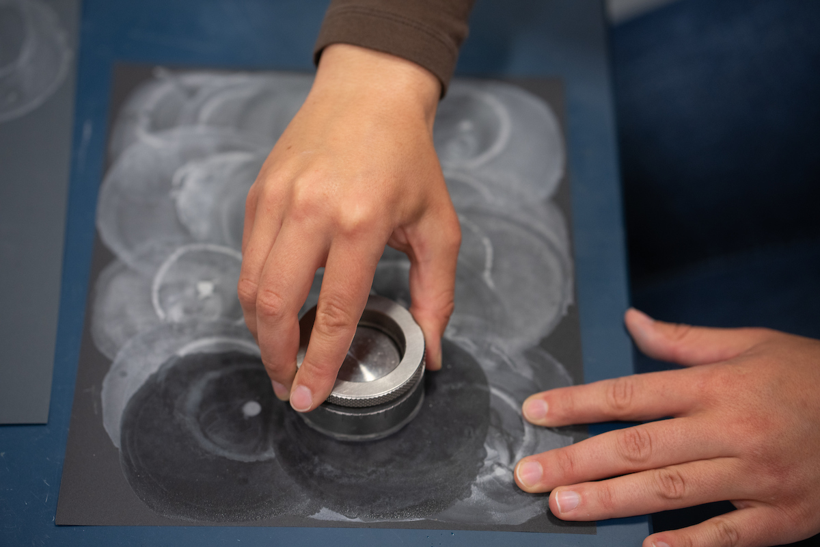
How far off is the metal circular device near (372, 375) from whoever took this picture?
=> 36.3 cm
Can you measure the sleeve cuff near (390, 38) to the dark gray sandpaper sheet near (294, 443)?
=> 19.1 cm
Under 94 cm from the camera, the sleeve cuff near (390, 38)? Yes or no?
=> Yes
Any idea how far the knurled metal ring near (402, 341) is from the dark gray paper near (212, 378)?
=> 9.0 cm
